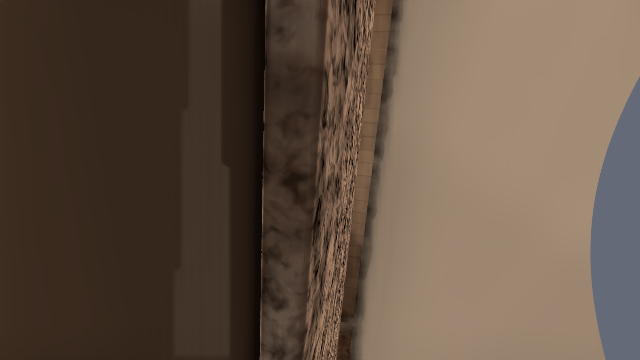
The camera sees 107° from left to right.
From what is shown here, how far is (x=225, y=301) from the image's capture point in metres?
0.226

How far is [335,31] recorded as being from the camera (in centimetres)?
25.3

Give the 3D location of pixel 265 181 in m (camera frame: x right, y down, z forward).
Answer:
(-0.057, 0.002, 0.252)

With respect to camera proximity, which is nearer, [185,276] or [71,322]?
[71,322]

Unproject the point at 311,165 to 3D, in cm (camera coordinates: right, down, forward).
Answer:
(-0.8, -1.4, 23.8)

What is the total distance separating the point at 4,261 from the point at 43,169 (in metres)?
0.033

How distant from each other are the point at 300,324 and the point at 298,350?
0.125 feet

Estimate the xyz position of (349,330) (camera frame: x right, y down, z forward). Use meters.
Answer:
(0.206, 1.051, 1.675)

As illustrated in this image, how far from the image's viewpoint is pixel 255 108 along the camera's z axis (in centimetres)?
23.8

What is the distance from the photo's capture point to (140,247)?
0.433 ft

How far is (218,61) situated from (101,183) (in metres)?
0.114

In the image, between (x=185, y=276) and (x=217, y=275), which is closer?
(x=185, y=276)

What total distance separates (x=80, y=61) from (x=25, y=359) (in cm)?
11.6

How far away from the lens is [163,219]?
0.145 m

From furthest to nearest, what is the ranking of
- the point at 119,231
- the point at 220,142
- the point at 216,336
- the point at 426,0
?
1. the point at 216,336
2. the point at 220,142
3. the point at 119,231
4. the point at 426,0

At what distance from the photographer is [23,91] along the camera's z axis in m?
0.082

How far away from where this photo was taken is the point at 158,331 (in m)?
0.152

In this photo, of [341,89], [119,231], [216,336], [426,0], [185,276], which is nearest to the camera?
[426,0]

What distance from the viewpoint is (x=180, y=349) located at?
17.3cm

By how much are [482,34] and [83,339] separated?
0.579ft

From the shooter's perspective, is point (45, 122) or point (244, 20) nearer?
point (45, 122)

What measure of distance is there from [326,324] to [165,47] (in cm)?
56.9

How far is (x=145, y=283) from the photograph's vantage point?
0.138 meters
